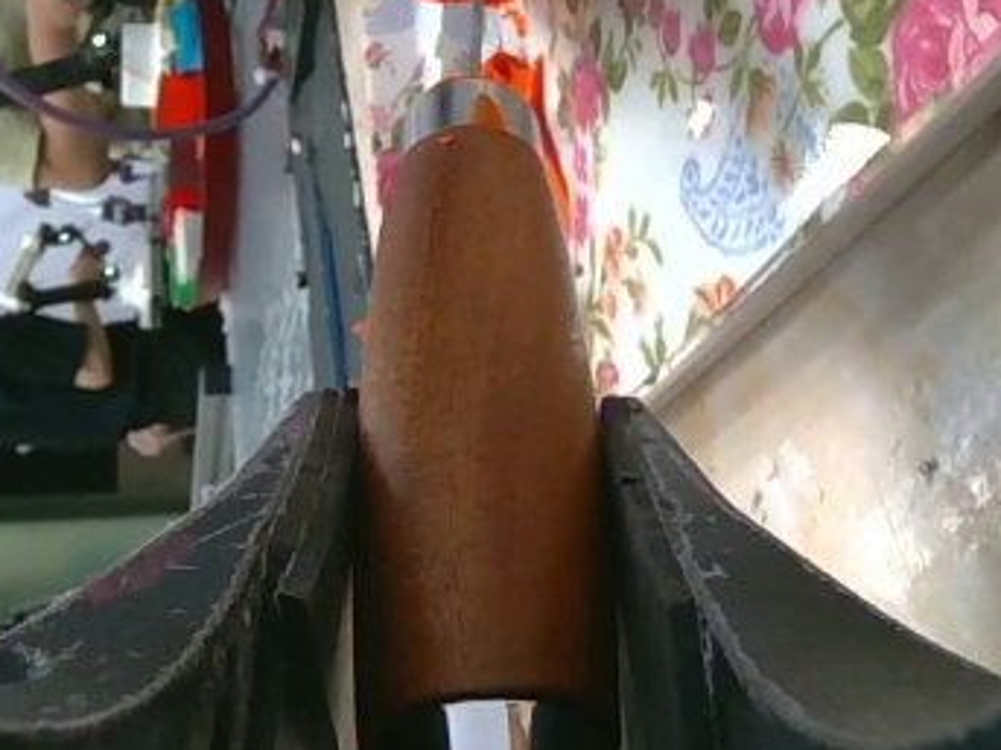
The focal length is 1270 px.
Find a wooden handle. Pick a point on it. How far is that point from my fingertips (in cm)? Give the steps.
Where the fingertips would meet: pixel (480, 431), depth ≈ 14.9 cm
Wooden handle: pixel (482, 523), depth ≈ 11.5 cm
Forward = object depth − fingertip depth = 11.5 − 14.9 = -3.4 cm
Right of the fingertips ≈ 0.1 cm
Down from the fingertips ≈ 0.4 cm
Distance = √(forward² + right² + down²) = √((-3.4)² + 0.1² + 0.4²) = 3.4 cm
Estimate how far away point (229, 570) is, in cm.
9.2
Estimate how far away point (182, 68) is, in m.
1.071
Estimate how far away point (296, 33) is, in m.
0.621
